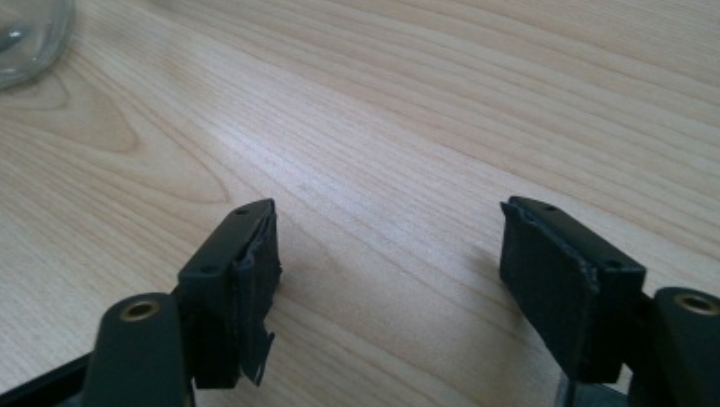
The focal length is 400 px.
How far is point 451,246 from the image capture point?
0.381 ft

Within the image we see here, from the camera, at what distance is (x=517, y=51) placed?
155 mm

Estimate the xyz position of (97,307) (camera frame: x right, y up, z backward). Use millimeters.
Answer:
(-72, -29, -107)

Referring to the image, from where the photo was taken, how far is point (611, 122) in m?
0.14

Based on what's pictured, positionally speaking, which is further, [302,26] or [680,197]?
[302,26]

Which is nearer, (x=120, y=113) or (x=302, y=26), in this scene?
(x=120, y=113)

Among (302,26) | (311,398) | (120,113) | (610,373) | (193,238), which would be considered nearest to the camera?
(610,373)

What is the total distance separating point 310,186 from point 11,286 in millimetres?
88

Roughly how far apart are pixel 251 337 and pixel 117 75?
13.0cm

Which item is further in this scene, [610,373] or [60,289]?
[60,289]

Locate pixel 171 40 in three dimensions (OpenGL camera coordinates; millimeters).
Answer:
(-76, 66, -158)

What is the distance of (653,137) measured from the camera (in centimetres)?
13.6

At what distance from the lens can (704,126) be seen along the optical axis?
138 mm

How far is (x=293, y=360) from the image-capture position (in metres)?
0.10

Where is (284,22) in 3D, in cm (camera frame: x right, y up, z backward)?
(-3.2, 7.6, -16.4)

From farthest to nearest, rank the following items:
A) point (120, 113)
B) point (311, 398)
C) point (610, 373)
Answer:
point (120, 113)
point (311, 398)
point (610, 373)

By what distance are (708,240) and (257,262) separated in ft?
0.43

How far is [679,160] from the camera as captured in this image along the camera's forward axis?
131 mm

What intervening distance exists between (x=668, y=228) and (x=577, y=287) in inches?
3.10

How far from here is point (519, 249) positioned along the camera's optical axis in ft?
0.28

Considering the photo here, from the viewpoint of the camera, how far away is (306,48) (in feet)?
0.51

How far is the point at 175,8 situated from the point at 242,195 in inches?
4.09

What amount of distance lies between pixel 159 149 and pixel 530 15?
15.7cm
